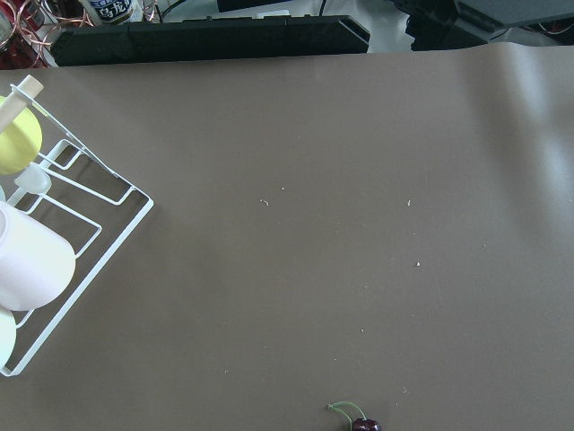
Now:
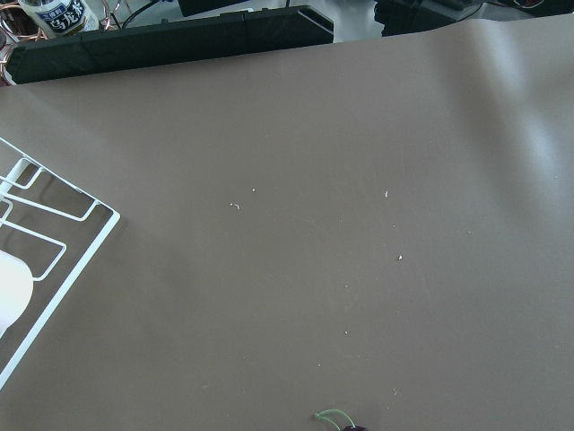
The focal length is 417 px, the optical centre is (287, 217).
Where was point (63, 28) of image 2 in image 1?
[110, 16]
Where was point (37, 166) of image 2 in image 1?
[76, 148]
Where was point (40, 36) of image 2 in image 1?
[85, 21]
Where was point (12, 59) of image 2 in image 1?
[58, 43]
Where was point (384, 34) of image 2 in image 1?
[414, 48]
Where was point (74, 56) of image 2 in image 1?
[119, 44]
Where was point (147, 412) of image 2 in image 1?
[170, 391]
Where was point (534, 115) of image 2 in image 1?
[553, 139]
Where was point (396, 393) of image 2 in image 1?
[406, 391]
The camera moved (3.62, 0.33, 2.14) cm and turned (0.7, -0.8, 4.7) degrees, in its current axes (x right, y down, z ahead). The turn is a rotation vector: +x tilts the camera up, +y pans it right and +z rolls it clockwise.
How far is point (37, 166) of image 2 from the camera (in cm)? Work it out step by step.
In image 1: (76, 148)
Lens distortion: small
Without the rotation = (76, 148) rotated by (-0.7, 0.8, -4.7) degrees = (79, 171)
Disparity in x = 79 − 37 = 42 px
Pixels from centre = 79 − 287 = -208 px
Depth = (focal length × move right − pixels from centre × move ahead) ÷ disparity = (417 × 3.62 − (-208) × 2.14) ÷ 42 = (1509.54 − (-445.12)) ÷ 42 = 1954.66 ÷ 42 = 46.5 cm
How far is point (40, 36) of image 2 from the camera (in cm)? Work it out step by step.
In image 1: (85, 21)
Lens distortion: small
Without the rotation = (85, 21) rotated by (-0.7, 0.8, -4.7) degrees = (78, 45)
Disparity in x = 78 − 40 = 38 px
Pixels from centre = 78 − 287 = -209 px
Depth = (focal length × move right − pixels from centre × move ahead) ÷ disparity = (417 × 3.62 − (-209) × 2.14) ÷ 38 = (1509.54 − (-447.26)) ÷ 38 = 1956.8 ÷ 38 = 51.5 cm
